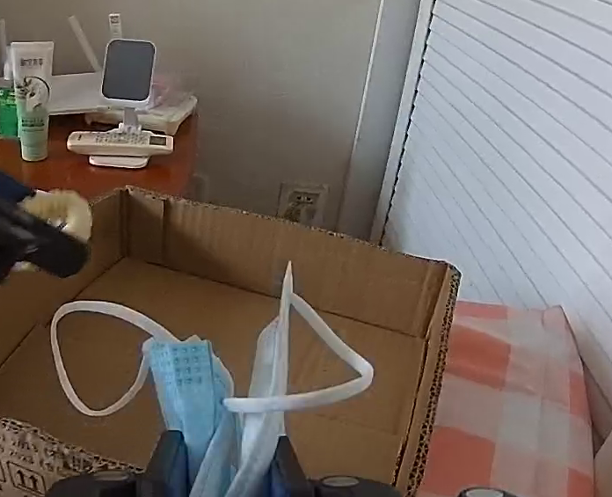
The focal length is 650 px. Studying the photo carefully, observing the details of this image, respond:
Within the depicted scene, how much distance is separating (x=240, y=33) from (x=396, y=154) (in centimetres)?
32.2

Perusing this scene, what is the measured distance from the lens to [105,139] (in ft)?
2.64

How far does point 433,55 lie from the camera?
0.95m

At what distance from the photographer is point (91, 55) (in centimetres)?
95.6

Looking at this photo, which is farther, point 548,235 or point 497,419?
point 548,235

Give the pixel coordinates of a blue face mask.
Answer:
[217,443]

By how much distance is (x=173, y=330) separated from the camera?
43.4 centimetres

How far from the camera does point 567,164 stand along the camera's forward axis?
0.57m

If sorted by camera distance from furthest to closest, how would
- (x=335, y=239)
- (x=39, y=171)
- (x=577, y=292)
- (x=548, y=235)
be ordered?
(x=39, y=171)
(x=548, y=235)
(x=577, y=292)
(x=335, y=239)

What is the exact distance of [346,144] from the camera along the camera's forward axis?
3.729 ft

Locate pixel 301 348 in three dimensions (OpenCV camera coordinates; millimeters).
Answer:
(-3, 67, 435)

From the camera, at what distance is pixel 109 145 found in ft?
2.62

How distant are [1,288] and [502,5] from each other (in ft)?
2.06

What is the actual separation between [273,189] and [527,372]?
30.28 inches

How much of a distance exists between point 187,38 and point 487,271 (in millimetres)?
610

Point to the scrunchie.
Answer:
(61, 215)

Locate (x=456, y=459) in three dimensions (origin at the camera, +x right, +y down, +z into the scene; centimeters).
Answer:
(9.4, 12.6, 37.9)

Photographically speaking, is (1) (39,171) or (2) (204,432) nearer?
(2) (204,432)

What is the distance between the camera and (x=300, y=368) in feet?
1.37
